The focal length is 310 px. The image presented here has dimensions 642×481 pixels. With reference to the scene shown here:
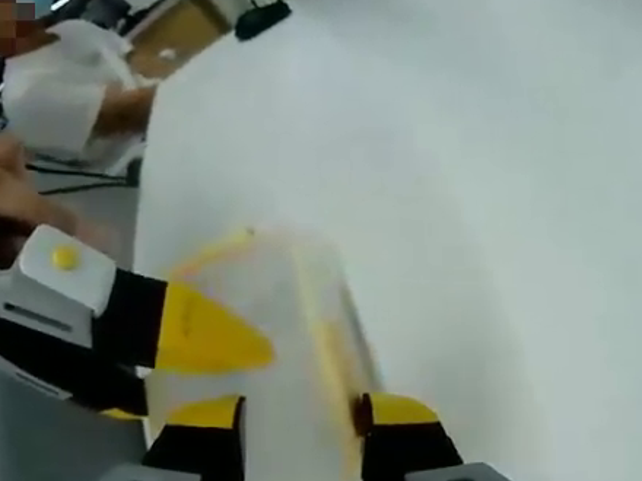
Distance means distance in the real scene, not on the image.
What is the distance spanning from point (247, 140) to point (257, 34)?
0.252 meters

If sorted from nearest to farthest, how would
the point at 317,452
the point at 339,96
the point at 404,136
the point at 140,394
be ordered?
the point at 140,394 → the point at 317,452 → the point at 404,136 → the point at 339,96

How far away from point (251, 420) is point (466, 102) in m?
0.297

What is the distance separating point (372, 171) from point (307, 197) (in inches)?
2.18

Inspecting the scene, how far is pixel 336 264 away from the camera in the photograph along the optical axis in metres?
0.211

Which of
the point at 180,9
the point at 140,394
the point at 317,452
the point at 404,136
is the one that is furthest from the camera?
the point at 180,9

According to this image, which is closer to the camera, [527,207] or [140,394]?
[140,394]

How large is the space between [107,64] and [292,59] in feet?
2.157

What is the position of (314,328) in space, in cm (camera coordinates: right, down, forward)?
(-0.4, 5.8, 19.9)

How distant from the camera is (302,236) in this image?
0.756 feet

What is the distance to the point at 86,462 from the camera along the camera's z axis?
0.169 m

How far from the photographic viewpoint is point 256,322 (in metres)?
0.217

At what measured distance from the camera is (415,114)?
0.768 feet

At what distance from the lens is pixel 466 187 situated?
0.195m

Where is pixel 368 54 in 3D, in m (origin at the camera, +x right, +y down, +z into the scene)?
(0.054, -0.199, 0.287)

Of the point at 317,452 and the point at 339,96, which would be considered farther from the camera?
the point at 339,96

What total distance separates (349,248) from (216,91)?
315 mm

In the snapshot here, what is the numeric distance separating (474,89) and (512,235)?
136 mm

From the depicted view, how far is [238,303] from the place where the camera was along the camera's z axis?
0.751 feet

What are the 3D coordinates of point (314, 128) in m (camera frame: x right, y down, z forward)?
(-0.005, -0.102, 0.270)

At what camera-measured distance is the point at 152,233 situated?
0.310 metres

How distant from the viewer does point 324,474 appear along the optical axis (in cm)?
15.6

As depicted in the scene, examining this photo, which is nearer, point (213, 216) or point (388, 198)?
point (388, 198)
